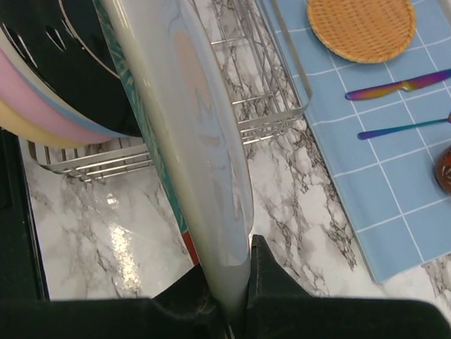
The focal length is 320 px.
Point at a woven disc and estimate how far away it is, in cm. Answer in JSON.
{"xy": [361, 28], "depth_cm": 51.8}
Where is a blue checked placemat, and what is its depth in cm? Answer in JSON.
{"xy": [384, 213], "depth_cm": 45.5}
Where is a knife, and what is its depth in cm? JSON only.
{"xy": [404, 84], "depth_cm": 50.6}
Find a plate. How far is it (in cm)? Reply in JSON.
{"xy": [199, 148], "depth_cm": 6.3}
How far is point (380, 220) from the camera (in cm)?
45.2
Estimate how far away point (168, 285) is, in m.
0.41
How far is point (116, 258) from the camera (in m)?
0.41
